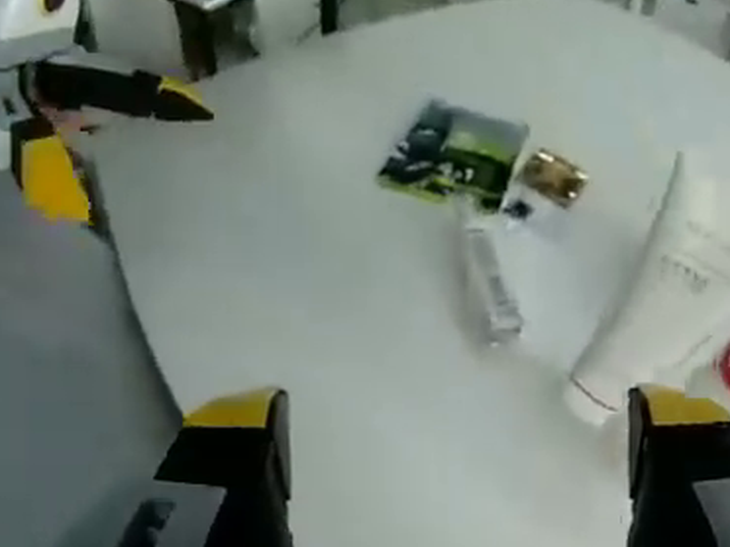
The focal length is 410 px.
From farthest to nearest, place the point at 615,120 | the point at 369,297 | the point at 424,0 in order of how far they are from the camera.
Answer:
the point at 424,0
the point at 615,120
the point at 369,297

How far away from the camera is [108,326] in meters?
0.294

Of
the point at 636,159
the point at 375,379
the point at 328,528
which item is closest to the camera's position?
the point at 328,528

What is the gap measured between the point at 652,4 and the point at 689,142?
197.7 centimetres

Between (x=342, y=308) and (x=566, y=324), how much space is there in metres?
0.161

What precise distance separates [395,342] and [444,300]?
0.048m

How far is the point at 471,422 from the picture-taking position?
24.0cm

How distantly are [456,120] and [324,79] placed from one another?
19.3 cm

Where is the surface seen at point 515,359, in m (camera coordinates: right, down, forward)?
(0.098, 0.060, 0.262)

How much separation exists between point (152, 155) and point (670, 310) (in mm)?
491

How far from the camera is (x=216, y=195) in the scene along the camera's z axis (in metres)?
0.375

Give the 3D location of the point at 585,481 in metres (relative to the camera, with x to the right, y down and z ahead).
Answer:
(0.124, 0.134, 0.206)

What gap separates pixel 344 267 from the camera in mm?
318

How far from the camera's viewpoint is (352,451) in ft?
0.775

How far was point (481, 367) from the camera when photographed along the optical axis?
26.1 cm

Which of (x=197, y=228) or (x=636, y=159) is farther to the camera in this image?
(x=636, y=159)

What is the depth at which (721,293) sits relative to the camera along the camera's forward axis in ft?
0.377

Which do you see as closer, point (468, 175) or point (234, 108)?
point (468, 175)

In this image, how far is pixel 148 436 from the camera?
24.2cm

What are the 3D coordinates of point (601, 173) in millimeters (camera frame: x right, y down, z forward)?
(241, -100, 368)

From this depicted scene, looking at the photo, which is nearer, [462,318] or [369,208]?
[462,318]

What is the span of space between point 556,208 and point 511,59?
32.6cm

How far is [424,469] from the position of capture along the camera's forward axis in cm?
22.6
